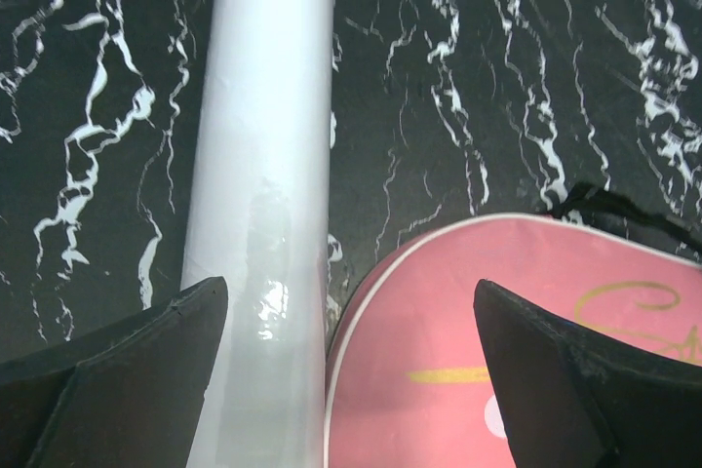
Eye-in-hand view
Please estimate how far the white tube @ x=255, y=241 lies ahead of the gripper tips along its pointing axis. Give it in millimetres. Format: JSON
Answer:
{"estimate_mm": 32}
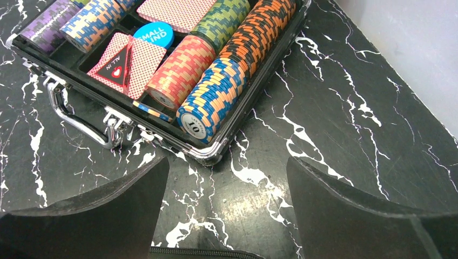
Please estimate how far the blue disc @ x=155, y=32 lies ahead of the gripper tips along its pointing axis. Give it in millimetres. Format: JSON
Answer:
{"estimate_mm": 177}
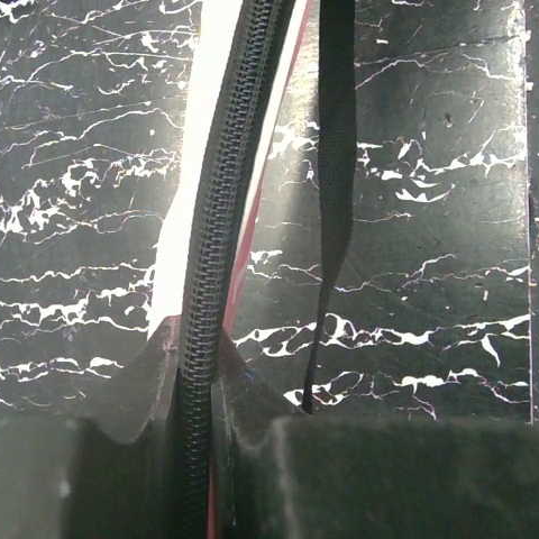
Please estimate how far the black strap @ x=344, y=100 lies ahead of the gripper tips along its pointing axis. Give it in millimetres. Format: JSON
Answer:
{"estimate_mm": 261}
